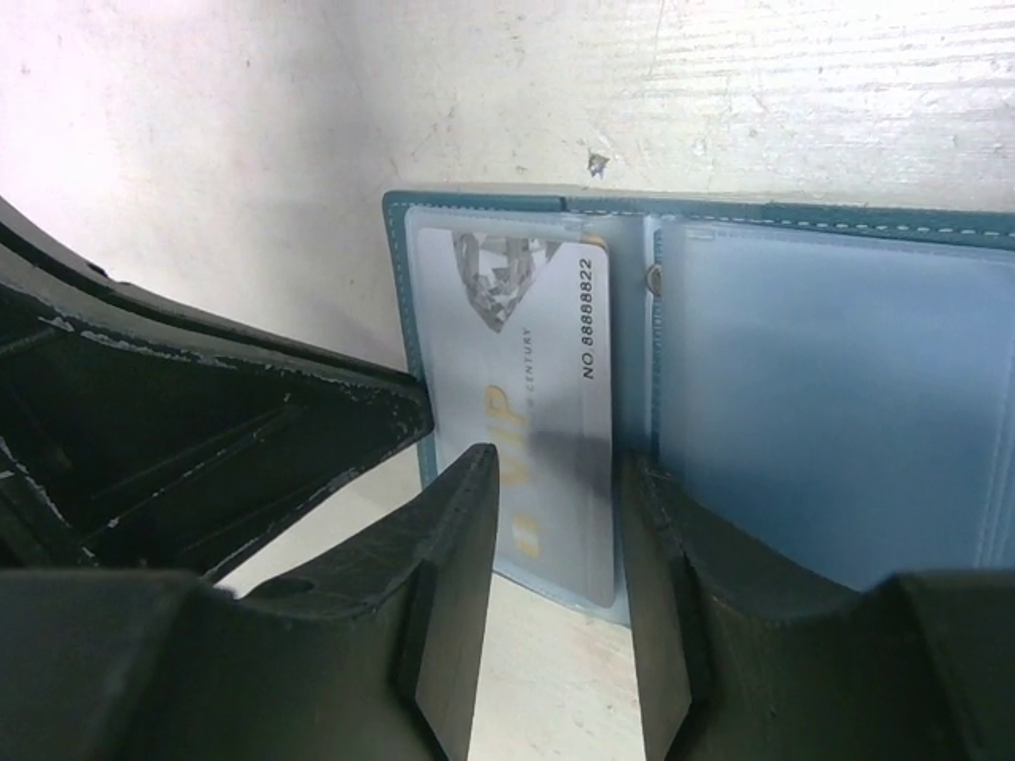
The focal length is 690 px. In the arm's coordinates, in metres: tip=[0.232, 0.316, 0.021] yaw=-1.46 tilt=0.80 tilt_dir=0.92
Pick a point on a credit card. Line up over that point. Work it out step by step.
Credit card: at (508, 289)
Spot straight below the gripper: (577, 450)
Offset right in the picture: about -0.018 m
Offset up in the picture: about 0.034 m
Picture right, in the arm's axes = (cos(yaw), sin(yaw)) = (cos(-1.46), sin(-1.46)) = (0.111, -0.994)
Picture up, in the arm's axes = (-sin(yaw), cos(yaw)) = (0.994, 0.111)
Move = offset right * picture right + offset up * picture up = -0.018 * (0.111, -0.994) + 0.034 * (0.994, 0.111) = (0.032, 0.022) m
Goal = tip + move = (0.232, 0.316) + (0.032, 0.022) = (0.264, 0.338) m
Length of the move = sqrt(0.032^2 + 0.022^2) = 0.039 m
Lined up already (within 0.02 m)? 0.039 >= 0.02, so no
